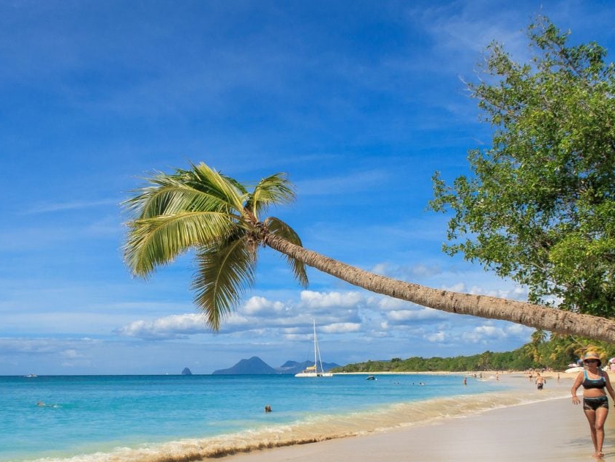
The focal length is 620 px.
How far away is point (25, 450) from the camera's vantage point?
50.3ft

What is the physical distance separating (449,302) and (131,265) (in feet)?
14.1

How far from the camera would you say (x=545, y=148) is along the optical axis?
9.23 meters

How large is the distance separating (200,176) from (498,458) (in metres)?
6.95

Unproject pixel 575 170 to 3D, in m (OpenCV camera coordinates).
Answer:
(3.68, -0.82, 9.03)

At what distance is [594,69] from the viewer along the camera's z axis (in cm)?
1035

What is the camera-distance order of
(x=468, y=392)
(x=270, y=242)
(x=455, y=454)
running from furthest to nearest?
(x=468, y=392)
(x=455, y=454)
(x=270, y=242)

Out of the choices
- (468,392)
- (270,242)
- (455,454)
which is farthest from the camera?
(468,392)

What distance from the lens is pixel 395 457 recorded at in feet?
39.1

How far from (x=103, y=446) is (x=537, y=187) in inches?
508

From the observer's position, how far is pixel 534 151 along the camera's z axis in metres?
9.38

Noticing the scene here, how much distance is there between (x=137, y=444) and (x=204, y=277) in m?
8.75

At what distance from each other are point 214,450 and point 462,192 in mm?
8091

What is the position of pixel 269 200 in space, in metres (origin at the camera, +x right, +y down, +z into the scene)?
(-0.60, -0.47, 9.55)

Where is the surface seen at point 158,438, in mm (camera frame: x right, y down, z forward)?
(-4451, 6183, 17989)

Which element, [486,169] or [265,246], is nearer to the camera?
[265,246]

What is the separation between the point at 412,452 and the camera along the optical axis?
1260cm

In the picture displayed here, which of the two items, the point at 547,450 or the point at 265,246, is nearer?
the point at 265,246

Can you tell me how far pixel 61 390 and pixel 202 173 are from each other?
2775 inches

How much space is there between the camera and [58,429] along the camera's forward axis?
70.9ft

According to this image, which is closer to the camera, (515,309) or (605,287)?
(515,309)

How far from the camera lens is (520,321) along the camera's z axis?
5837 mm

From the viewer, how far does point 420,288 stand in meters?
6.60
